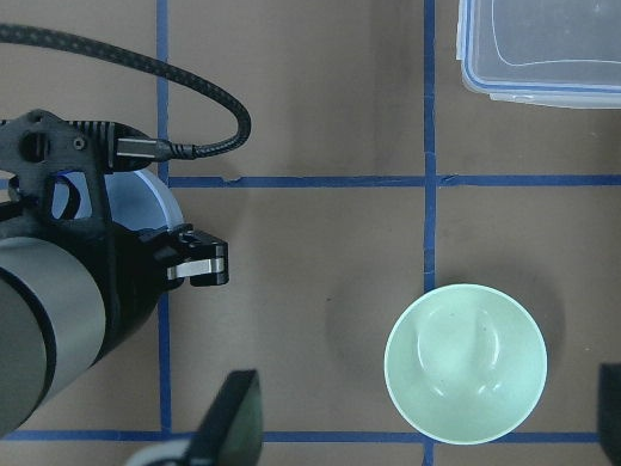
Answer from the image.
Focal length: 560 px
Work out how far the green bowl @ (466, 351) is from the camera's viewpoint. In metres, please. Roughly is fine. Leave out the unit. 0.50
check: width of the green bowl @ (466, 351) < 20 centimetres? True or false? true
